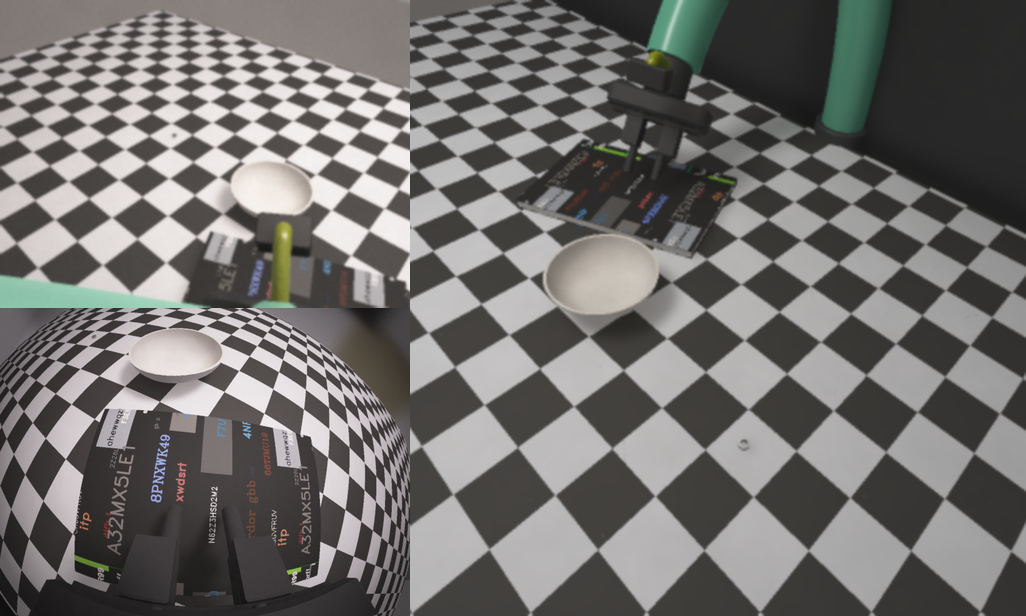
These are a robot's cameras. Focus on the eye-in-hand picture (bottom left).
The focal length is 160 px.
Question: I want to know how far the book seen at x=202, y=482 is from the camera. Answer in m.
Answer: Around 0.14 m.

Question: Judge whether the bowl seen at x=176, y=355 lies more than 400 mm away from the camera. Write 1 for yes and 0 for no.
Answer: 0

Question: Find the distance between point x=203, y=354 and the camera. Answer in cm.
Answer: Around 20 cm.

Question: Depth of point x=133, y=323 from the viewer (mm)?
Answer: Around 241 mm.

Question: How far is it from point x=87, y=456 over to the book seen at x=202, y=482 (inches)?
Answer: Around 5 in.

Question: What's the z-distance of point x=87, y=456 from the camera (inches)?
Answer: Around 6 in.

